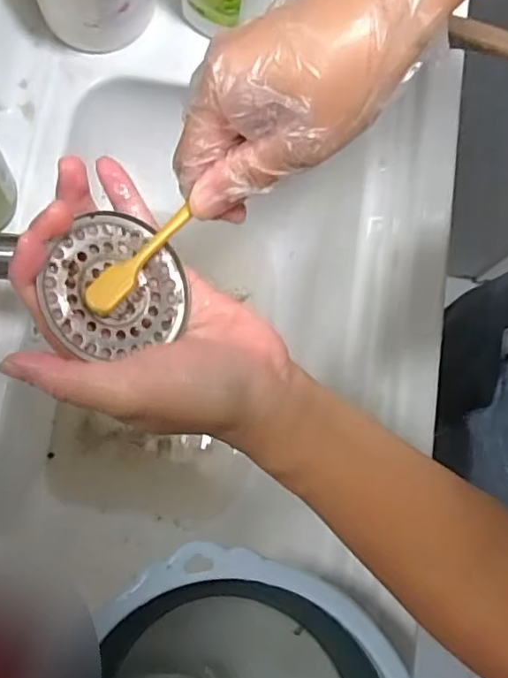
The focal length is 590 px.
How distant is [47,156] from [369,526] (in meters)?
0.454

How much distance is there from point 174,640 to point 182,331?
0.270 meters

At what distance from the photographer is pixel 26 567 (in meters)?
0.470

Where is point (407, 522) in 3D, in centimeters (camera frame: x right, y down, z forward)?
(6.5, 7.9, 25.8)

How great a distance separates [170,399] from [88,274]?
0.213ft

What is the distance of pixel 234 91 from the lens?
0.223m

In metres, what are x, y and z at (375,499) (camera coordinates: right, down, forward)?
(0.051, 0.070, 0.257)

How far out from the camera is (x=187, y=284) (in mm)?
267

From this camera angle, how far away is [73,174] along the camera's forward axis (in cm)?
23.1

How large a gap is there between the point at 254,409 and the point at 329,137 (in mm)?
110

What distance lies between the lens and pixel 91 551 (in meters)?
0.508

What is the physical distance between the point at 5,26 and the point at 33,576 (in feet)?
1.557

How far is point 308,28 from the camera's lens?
221mm

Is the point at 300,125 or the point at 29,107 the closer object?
the point at 300,125

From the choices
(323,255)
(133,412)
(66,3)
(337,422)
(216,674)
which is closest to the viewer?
(133,412)

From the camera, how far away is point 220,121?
9.35 inches

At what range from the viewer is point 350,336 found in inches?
20.57

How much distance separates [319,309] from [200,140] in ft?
1.179

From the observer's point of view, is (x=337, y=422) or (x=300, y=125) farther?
(x=337, y=422)

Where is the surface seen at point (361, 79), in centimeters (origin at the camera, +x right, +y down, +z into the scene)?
(3.9, -9.5, 22.5)

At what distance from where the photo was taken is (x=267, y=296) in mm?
621

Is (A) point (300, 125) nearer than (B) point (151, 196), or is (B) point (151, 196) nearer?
(A) point (300, 125)

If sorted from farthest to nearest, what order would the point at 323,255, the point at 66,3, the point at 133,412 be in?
the point at 323,255
the point at 66,3
the point at 133,412
